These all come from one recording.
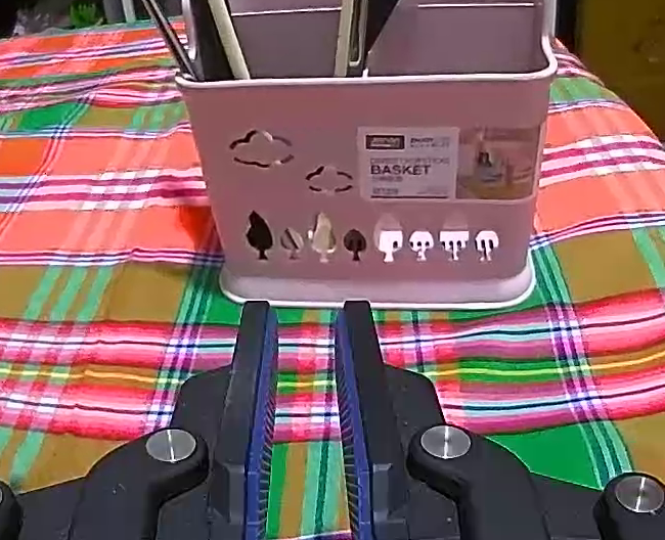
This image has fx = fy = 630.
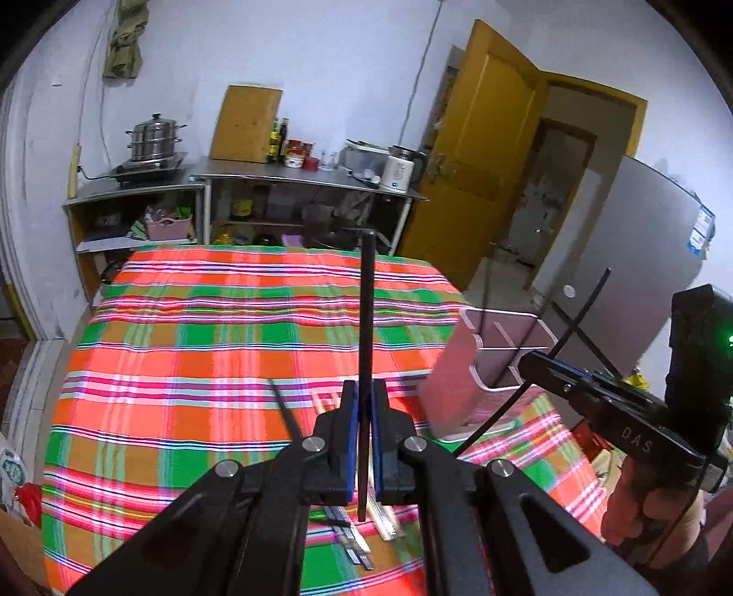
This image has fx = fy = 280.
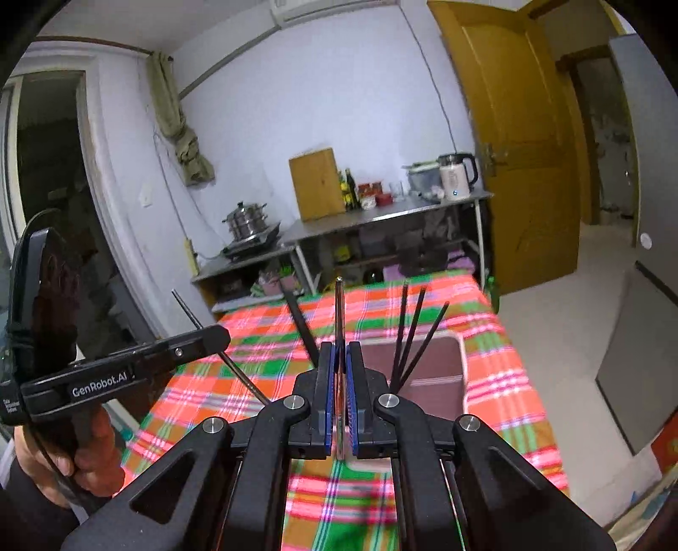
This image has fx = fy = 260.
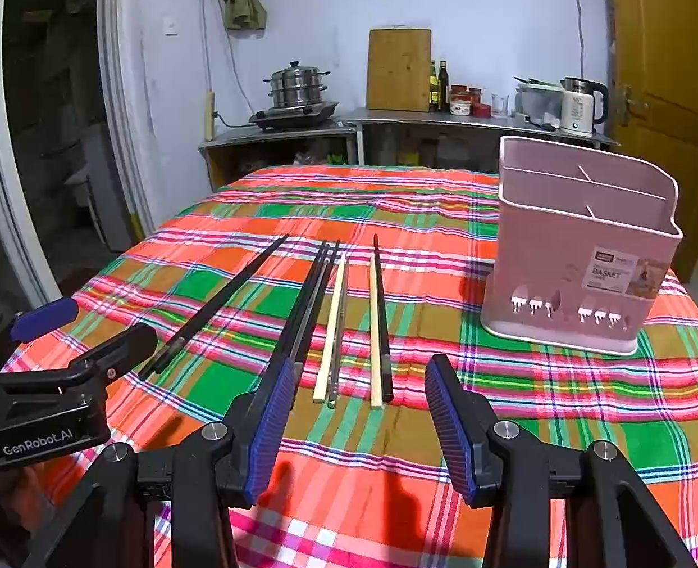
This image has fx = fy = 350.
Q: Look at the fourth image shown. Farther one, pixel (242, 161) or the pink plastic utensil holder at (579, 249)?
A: pixel (242, 161)
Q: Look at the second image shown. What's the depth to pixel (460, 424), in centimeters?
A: 30.3 centimeters
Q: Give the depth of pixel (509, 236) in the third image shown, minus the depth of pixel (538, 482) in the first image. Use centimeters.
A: 122.9 centimeters
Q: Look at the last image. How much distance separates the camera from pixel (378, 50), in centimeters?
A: 141.9 centimeters
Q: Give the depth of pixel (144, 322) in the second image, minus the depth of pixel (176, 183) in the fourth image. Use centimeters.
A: -101.7 centimeters
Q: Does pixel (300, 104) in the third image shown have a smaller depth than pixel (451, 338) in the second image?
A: no
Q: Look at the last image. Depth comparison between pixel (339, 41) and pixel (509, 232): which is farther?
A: pixel (339, 41)
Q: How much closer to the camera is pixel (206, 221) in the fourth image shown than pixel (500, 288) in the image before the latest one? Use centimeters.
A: 97.0 centimeters
